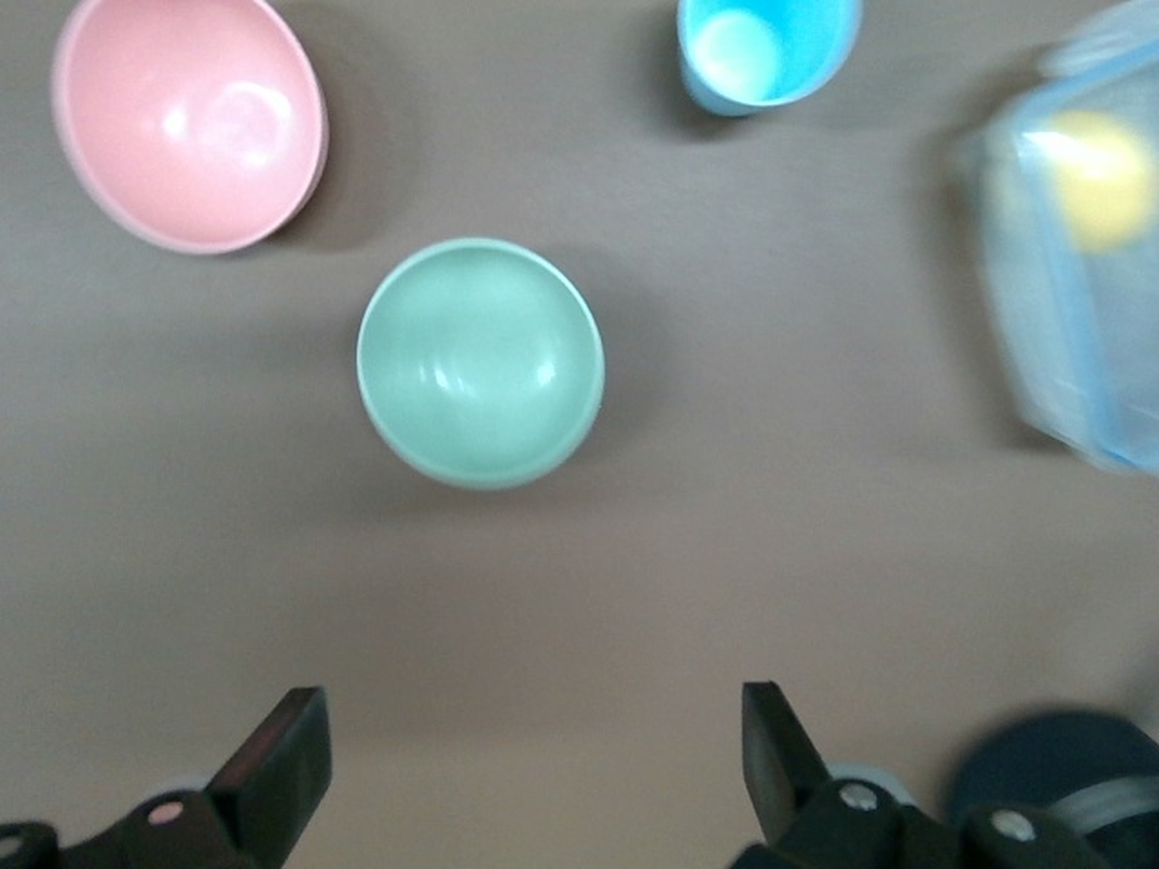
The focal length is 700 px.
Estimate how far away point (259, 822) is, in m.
0.12
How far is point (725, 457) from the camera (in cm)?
44.1
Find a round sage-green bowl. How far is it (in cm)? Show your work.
Position in the image: (480, 362)
Edge pixels: (481, 239), (481, 489)
Span in the image = 489 - 239 = 250 px
True span: about 14.2 cm
Depth = focal length * true span / span in the image = 700 * 14.2 / 250 = 39.8 cm
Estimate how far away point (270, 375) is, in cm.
43.8
